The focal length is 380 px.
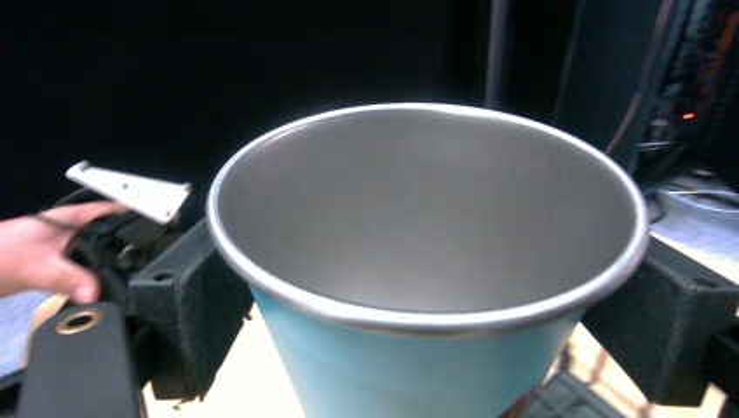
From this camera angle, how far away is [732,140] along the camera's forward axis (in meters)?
1.553

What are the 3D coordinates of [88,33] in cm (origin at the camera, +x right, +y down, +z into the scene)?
(-60.4, -38.0, 80.9)

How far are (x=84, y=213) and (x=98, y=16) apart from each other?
756 millimetres

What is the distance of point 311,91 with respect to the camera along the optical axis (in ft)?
3.726

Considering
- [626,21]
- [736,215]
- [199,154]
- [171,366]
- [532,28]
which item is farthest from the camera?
[736,215]

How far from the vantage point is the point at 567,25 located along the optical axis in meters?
1.175

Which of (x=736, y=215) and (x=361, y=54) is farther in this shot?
(x=736, y=215)

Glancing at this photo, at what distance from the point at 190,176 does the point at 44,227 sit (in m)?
0.818

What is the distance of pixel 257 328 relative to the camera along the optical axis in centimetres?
34.4

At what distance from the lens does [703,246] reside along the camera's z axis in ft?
4.529

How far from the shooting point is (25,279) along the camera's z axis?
265 mm

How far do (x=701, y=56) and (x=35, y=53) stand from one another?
7.221 feet

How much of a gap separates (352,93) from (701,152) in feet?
5.375

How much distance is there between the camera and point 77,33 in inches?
31.52

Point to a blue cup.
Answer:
[419,262]

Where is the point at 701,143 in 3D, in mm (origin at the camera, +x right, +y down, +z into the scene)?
(1477, -294, 1662)

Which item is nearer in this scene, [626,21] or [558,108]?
[626,21]

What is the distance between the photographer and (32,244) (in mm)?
271
